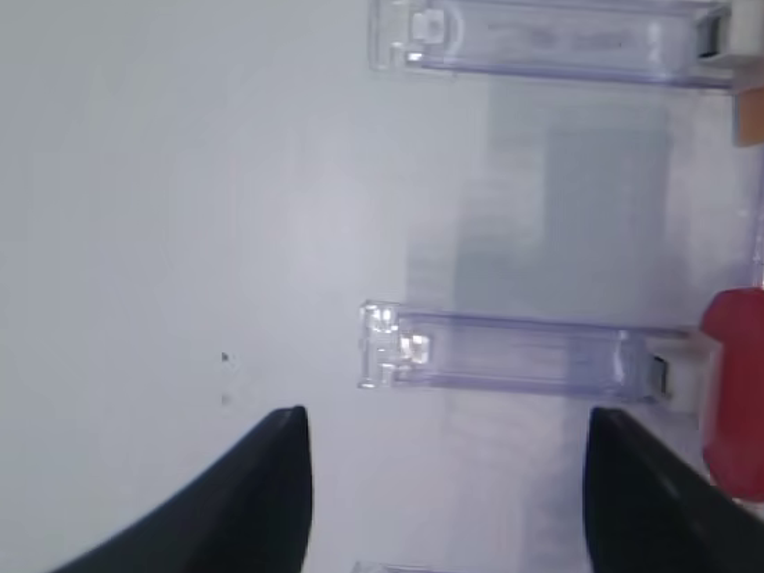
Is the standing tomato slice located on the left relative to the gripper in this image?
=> No
